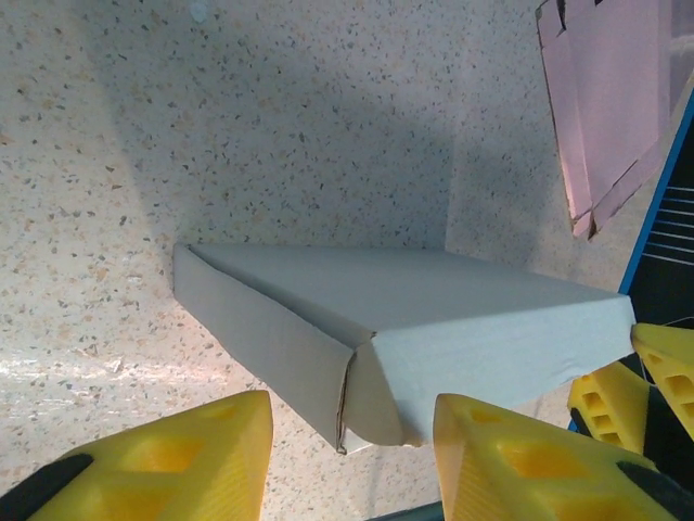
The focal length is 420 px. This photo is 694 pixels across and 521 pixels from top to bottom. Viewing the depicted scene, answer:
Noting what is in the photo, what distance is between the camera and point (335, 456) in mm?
303

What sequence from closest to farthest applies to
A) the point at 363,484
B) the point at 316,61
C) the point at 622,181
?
the point at 316,61
the point at 363,484
the point at 622,181

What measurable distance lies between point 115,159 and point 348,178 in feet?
0.406

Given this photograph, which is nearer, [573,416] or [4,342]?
[4,342]

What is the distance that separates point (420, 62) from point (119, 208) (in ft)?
0.636

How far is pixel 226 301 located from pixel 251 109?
100mm

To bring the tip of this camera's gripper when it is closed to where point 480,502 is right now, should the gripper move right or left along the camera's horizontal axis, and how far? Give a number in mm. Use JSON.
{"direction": "right", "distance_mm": 19}

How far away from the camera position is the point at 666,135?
0.575 meters

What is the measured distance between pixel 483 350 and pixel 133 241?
0.150 metres

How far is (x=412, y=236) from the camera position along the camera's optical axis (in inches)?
11.72

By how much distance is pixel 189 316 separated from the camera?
8.19 inches

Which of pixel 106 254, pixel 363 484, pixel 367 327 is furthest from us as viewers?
pixel 363 484

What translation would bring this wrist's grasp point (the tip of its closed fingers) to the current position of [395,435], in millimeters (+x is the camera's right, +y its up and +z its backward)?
(10, -7, -6)

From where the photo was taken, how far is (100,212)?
0.173 metres

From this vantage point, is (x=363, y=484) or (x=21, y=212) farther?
(x=363, y=484)

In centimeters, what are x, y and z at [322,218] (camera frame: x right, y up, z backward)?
(-1.4, 2.4, -24.4)

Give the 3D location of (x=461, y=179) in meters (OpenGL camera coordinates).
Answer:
(0.086, 0.060, -0.316)

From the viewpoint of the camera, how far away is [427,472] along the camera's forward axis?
1.278ft

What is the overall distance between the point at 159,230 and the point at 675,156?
0.766m

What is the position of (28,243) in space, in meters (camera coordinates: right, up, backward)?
(-0.122, 0.006, -0.160)

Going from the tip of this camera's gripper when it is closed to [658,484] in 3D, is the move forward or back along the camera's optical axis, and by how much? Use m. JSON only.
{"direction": "back", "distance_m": 0.035}

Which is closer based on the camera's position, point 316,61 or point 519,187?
point 316,61

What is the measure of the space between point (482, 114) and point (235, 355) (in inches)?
10.12

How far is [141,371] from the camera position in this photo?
19.9 cm

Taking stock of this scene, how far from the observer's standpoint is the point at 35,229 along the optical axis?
0.160 meters

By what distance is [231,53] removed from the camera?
190 mm

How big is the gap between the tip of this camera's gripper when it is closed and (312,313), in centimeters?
3.6
